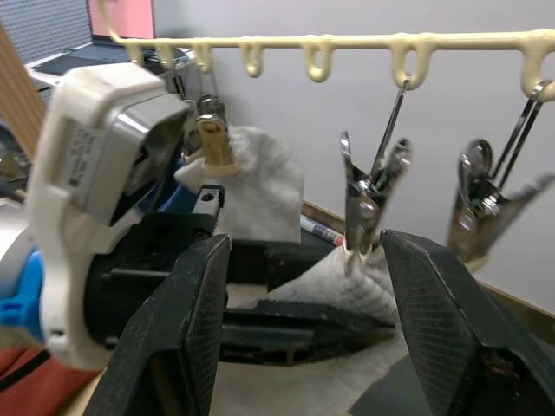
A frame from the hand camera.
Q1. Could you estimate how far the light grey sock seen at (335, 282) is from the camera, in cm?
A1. 11.0 centimetres.

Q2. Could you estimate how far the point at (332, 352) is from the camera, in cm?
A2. 10.8 centimetres.

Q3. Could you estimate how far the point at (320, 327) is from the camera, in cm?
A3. 10.5 centimetres.

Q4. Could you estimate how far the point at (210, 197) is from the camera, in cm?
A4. 17.2 centimetres.

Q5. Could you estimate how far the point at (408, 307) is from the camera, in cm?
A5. 8.7 centimetres.

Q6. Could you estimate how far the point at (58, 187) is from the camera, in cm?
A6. 10.1 centimetres.

